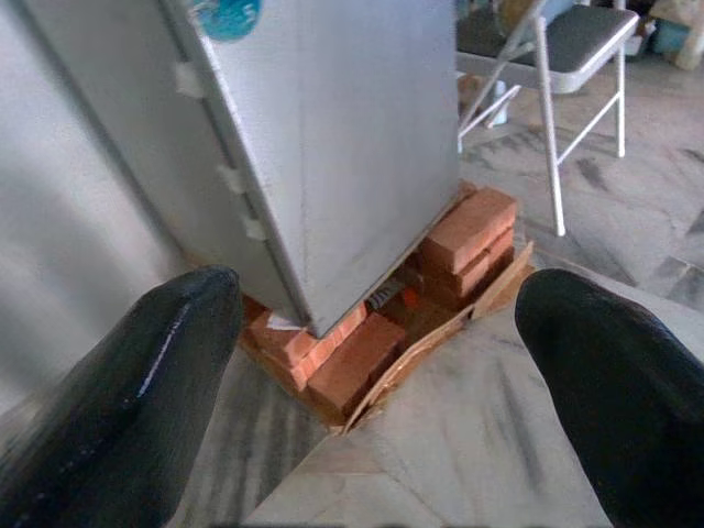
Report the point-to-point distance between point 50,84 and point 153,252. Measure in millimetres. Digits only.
386

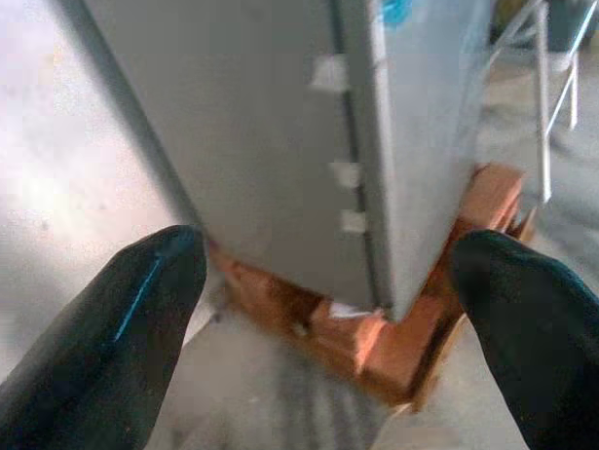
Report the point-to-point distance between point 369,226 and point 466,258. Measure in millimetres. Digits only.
435

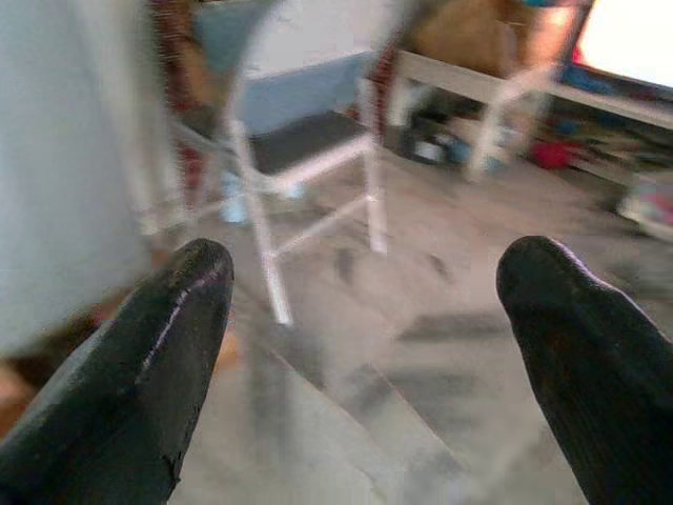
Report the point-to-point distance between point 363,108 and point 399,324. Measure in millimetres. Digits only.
554

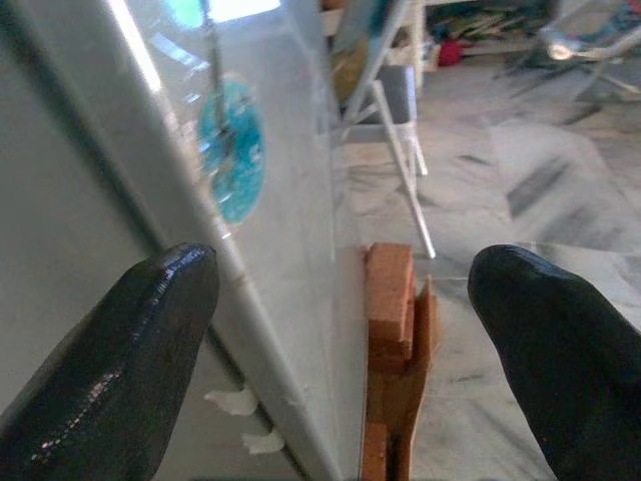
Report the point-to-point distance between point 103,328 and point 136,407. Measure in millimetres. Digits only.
13

